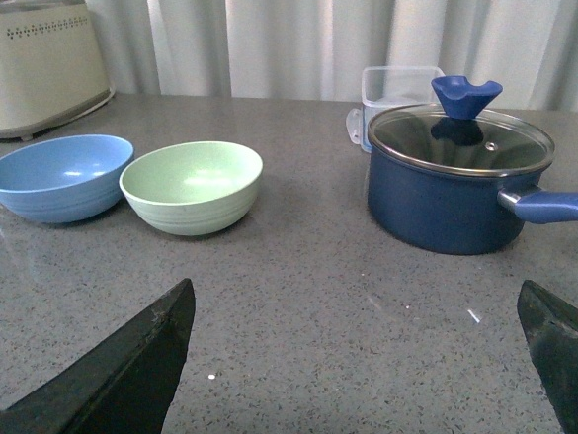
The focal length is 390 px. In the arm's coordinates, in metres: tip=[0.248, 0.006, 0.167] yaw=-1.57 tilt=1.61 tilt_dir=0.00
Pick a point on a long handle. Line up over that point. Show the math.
Long handle: pixel (535, 206)
Spot straight below the gripper: below the picture
Offset right in the picture ≈ 0.150 m
Offset up in the picture ≈ 0.174 m
Picture right, in the arm's axes = (cos(yaw), sin(yaw)) = (cos(-1.57), sin(-1.57)) = (0.001, -1.000)
Picture up, in the arm's axes = (-sin(yaw), cos(yaw)) = (1.000, 0.001)
Move = offset right × picture right + offset up × picture up = 0.150 × (0.001, -1.000) + 0.174 × (1.000, 0.001) = (0.174, -0.150) m
Target = tip + move = (0.248, 0.006) + (0.174, -0.150) = (0.422, -0.144) m
Length of the move = √(0.174² + (-0.150)²) = 0.230 m
Lined up before the move (within 0.02 m)? 0.230 ≥ 0.02, so no
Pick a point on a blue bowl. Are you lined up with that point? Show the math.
Blue bowl: pixel (42, 196)
Spot straight below the gripper: below the picture
Offset right in the picture ≈ -0.252 m
Offset up in the picture ≈ 0.228 m
Picture right, in the arm's axes = (cos(yaw), sin(yaw)) = (cos(-1.57), sin(-1.57)) = (0.001, -1.000)
Picture up, in the arm's axes = (-sin(yaw), cos(yaw)) = (1.000, 0.001)
Move = offset right × picture right + offset up × picture up = -0.252 × (0.001, -1.000) + 0.228 × (1.000, 0.001) = (0.228, 0.252) m
Target = tip + move = (0.248, 0.006) + (0.228, 0.252) = (0.476, 0.258) m
Length of the move = √(0.228² + 0.252²) = 0.340 m
Lined up (within 0.02 m)? 0.340 ≥ 0.02, so no
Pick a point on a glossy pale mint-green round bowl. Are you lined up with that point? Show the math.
Glossy pale mint-green round bowl: pixel (190, 189)
Spot straight below the gripper: below the picture
Offset right in the picture ≈ -0.152 m
Offset up in the picture ≈ 0.313 m
Picture right, in the arm's axes = (cos(yaw), sin(yaw)) = (cos(-1.57), sin(-1.57)) = (0.001, -1.000)
Picture up, in the arm's axes = (-sin(yaw), cos(yaw)) = (1.000, 0.001)
Move = offset right × picture right + offset up × picture up = -0.152 × (0.001, -1.000) + 0.313 × (1.000, 0.001) = (0.313, 0.152) m
Target = tip + move = (0.248, 0.006) + (0.313, 0.152) = (0.561, 0.158) m
Length of the move = √(0.313² + 0.152²) = 0.348 m
Lined up (within 0.02 m)? 0.348 ≥ 0.02, so no
